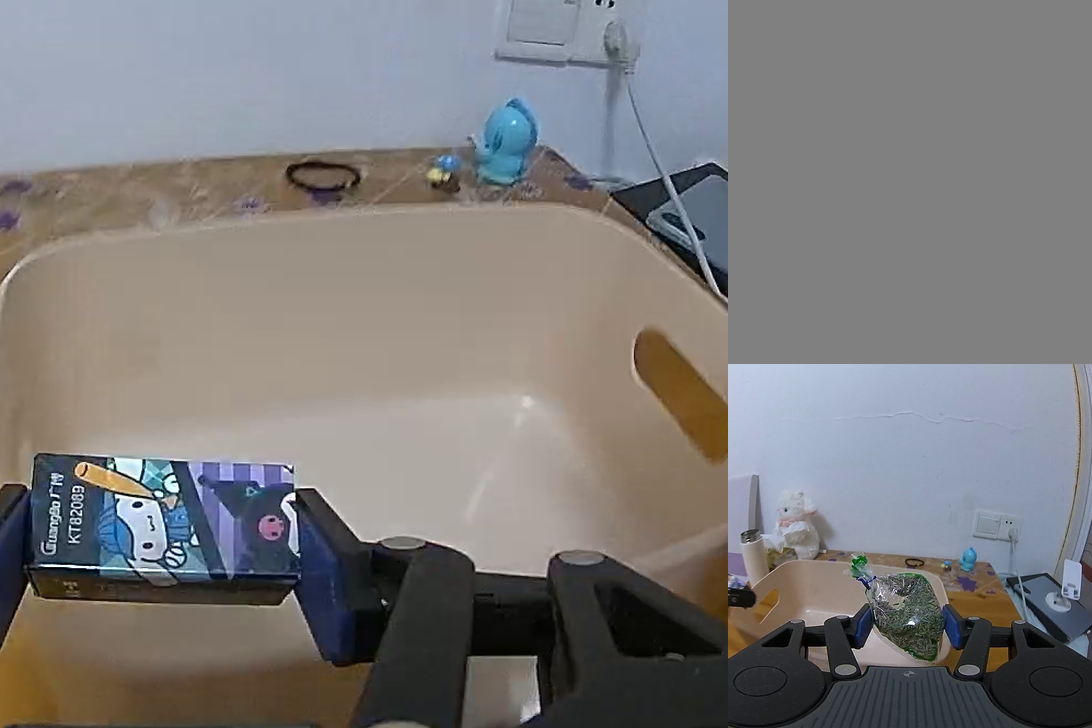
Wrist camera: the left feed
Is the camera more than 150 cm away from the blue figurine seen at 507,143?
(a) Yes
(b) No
b
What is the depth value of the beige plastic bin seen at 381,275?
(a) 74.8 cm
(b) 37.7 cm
b
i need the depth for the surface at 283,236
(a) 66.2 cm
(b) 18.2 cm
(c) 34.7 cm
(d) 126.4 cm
c
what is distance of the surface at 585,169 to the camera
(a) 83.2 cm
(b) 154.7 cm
a
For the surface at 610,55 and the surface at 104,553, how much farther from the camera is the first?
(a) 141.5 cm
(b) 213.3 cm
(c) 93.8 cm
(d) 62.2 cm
d
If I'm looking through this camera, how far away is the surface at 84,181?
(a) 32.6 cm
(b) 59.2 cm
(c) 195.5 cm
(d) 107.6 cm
b
